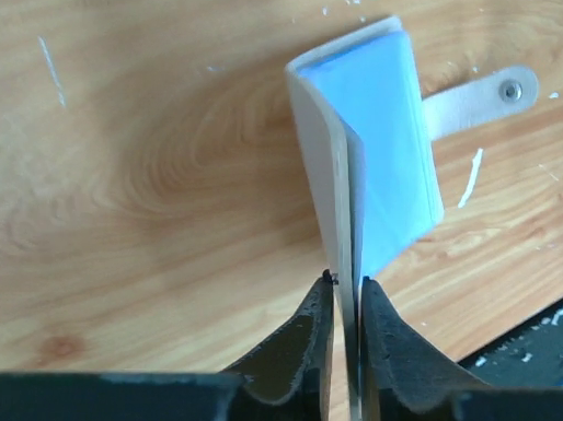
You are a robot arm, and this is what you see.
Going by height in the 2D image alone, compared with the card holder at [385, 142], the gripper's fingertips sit lower.
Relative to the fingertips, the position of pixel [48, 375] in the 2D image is lower.
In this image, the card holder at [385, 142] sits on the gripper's right.
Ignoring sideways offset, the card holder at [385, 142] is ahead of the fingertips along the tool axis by 3 in.
